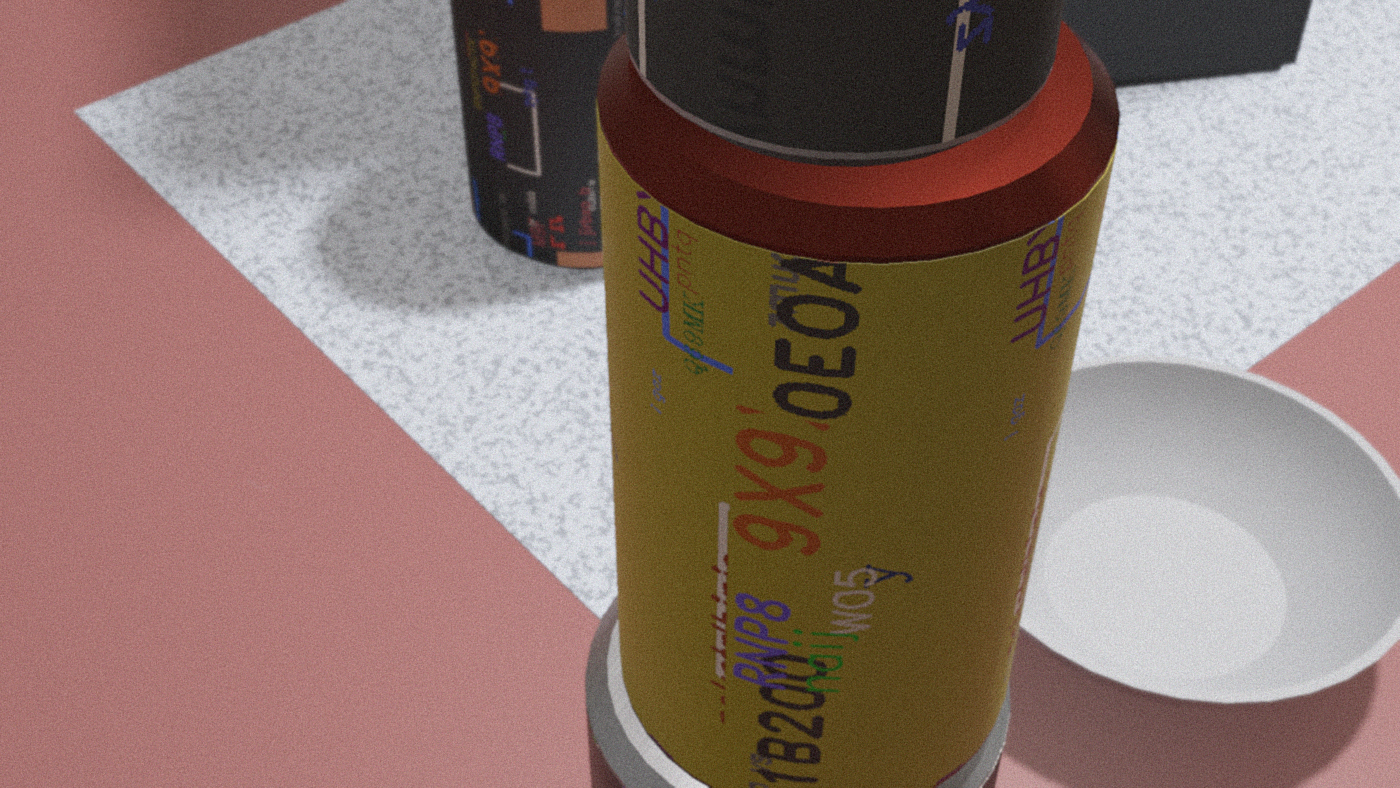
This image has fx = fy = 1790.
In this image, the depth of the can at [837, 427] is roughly 22.2 cm.
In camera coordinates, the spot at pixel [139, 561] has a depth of 51.5 cm.
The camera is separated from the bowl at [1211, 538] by 51.7 cm.
